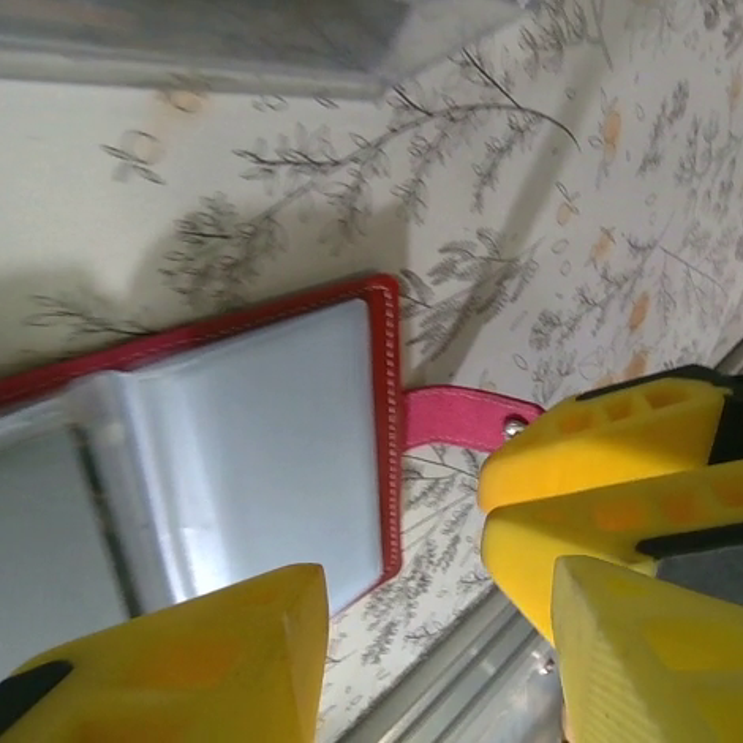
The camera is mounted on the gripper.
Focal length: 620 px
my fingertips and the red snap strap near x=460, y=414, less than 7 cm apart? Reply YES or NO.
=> NO
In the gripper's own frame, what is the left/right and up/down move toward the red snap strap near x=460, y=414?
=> 0.8 cm to the right, 2.8 cm down
